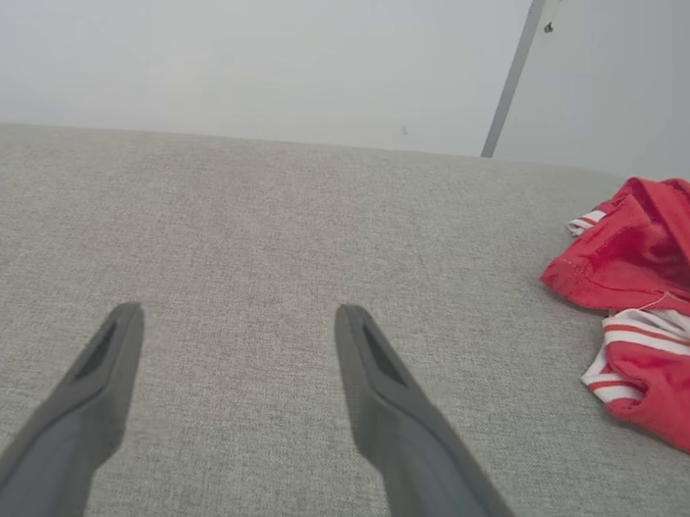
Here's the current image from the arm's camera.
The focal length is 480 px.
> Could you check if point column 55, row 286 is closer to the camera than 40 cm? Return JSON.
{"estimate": true}
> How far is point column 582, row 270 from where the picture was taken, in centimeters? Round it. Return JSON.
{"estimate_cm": 28}
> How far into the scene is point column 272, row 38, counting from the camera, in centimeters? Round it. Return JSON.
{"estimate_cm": 55}
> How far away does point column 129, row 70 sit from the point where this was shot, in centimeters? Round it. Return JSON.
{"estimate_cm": 55}
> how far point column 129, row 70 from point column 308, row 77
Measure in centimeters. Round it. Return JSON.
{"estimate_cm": 22}
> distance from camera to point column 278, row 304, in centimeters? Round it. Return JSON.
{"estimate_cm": 25}
